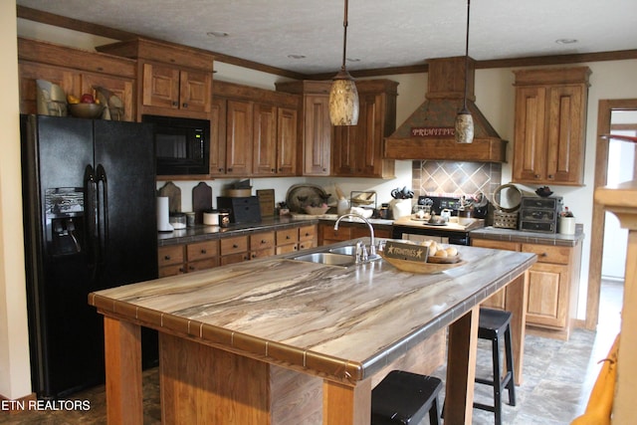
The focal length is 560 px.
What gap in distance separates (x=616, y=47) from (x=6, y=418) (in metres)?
5.40

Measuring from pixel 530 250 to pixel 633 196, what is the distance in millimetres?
4567

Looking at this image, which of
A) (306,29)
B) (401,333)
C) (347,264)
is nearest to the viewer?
(401,333)

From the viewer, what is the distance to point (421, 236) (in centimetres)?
541

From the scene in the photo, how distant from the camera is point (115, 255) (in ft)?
12.6

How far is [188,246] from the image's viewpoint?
4.63 metres

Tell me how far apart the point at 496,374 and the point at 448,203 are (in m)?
2.86

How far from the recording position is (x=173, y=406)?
2707 mm

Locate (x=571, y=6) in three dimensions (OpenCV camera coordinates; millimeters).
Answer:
(1641, -1335, 3646)

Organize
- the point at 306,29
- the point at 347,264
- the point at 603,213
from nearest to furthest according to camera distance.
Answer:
the point at 347,264
the point at 306,29
the point at 603,213

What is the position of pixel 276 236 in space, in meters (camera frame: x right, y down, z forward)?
(-0.42, 0.24, 5.61)

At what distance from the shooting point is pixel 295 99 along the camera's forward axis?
615 centimetres

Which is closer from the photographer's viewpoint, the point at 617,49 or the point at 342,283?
the point at 342,283

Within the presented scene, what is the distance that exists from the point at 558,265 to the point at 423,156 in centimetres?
165

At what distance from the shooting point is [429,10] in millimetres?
3811

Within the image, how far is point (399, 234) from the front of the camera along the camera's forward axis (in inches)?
219

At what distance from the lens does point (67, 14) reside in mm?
4121

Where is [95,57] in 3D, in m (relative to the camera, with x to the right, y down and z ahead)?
(-1.60, -1.12, 4.04)

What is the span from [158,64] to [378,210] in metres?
2.88

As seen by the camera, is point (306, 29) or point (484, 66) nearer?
point (306, 29)

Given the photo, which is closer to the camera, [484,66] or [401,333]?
[401,333]

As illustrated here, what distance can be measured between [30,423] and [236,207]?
110 inches

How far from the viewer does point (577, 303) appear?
534 centimetres
